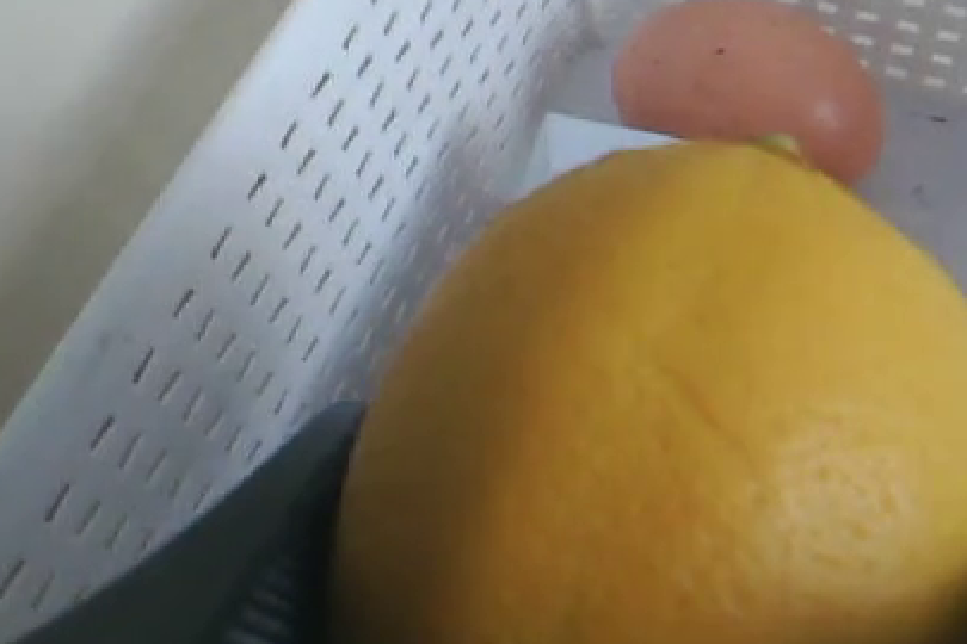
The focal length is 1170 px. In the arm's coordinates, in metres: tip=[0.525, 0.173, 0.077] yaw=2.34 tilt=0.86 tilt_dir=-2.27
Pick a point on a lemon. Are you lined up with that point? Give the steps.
Lemon: pixel (679, 471)
Where the gripper would land if lowered straight down: (677, 491)
Gap right in the picture: about 0.002 m
Gap up in the picture: about -0.009 m
Picture right, in the arm's axes = (cos(yaw), sin(yaw)) = (cos(2.34), sin(2.34)) = (-0.696, 0.718)
Picture up, in the arm's axes = (-sin(yaw), cos(yaw)) = (-0.718, -0.696)
Move = gap right * picture right + gap up * picture up = 0.002 * (-0.696, 0.718) + (-0.009) * (-0.718, -0.696) = (0.005, 0.008) m
New position = tip + move = (0.525, 0.173) + (0.005, 0.008) = (0.530, 0.181) m
Length of the move = sqrt(0.005^2 + 0.008^2) = 0.009 m
Lined up (within 0.02 m)? 0.009 < 0.02, so yes
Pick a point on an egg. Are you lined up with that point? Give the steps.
Egg: pixel (743, 79)
Where the gripper would land if lowered straight down: (677, 491)
Gap right in the picture: about 0.007 m
Gap up in the picture: about 0.096 m
Picture right, in the arm's axes = (cos(yaw), sin(yaw)) = (cos(2.34), sin(2.34)) = (-0.696, 0.718)
Picture up, in the arm's axes = (-sin(yaw), cos(yaw)) = (-0.718, -0.696)
Move = gap right * picture right + gap up * picture up = 0.007 * (-0.696, 0.718) + 0.096 * (-0.718, -0.696) = (-0.074, -0.062) m
New position = tip + move = (0.525, 0.173) + (-0.074, -0.062) = (0.451, 0.111) m
Length of the move = sqrt((-0.074)^2 + (-0.062)^2) = 0.097 m
Lined up (within 0.02 m)? 0.097 >= 0.02, so no
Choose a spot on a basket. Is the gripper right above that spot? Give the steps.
Basket: pixel (383, 113)
Where the gripper would land if lowered straight down: (677, 491)
Gap right in the picture: about -0.056 m
Gap up in the picture: about 0.077 m
Picture right, in the arm's axes = (cos(yaw), sin(yaw)) = (cos(2.34), sin(2.34)) = (-0.696, 0.718)
Picture up, in the arm's axes = (-sin(yaw), cos(yaw)) = (-0.718, -0.696)
Move = gap right * picture right + gap up * picture up = -0.056 * (-0.696, 0.718) + 0.077 * (-0.718, -0.696) = (-0.016, -0.094) m
New position = tip + move = (0.525, 0.173) + (-0.016, -0.094) = (0.509, 0.079) m
Length of the move = sqrt((-0.016)^2 + (-0.094)^2) = 0.095 m
Lined up (within 0.02 m)? 0.095 >= 0.02, so no
